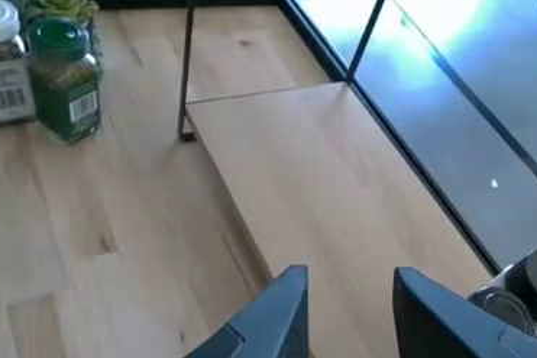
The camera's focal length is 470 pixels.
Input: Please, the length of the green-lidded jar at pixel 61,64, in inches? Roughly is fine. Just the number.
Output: 4
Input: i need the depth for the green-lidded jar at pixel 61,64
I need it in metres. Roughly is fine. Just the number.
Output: 0.38
